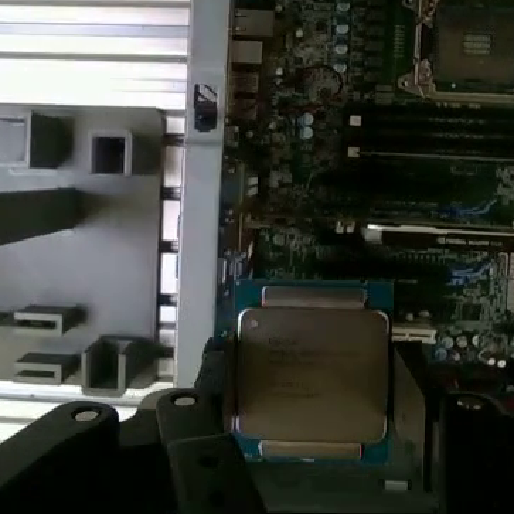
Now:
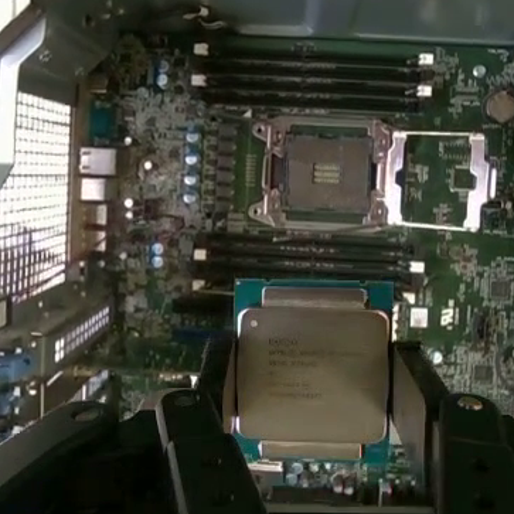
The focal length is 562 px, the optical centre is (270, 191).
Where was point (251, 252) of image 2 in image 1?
[398, 125]
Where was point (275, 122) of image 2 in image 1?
out of view
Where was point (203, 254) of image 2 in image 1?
[358, 120]
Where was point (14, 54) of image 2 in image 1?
out of view
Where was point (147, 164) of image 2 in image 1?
[299, 33]
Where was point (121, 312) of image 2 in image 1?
[264, 187]
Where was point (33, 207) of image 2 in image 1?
hidden
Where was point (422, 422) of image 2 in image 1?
on the gripper
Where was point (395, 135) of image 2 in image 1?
out of view
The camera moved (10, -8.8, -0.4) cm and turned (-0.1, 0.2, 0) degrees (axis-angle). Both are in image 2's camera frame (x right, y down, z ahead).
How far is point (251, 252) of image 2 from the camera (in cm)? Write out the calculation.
In image 1: (398, 125)
Lens distortion: small
Without the rotation = (398, 125) rotated by (0.1, -0.2, 0) degrees = (396, 124)
Parallax in x = 396 - 251 = 145 px
Pixels from centre = 396 - 270 = 126 px
Depth = (focal length * move right - pixels from centre * move ahead) / parallax = (562 * 10 - 126 * (-0.4)) / 145 = (5620 - (-50.4)) / 145 = 5670.4 / 145 = 39.1 cm
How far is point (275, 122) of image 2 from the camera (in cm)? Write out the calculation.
In image 1: out of view, so can't triangulate
Depth by eye: about 38.3 cm
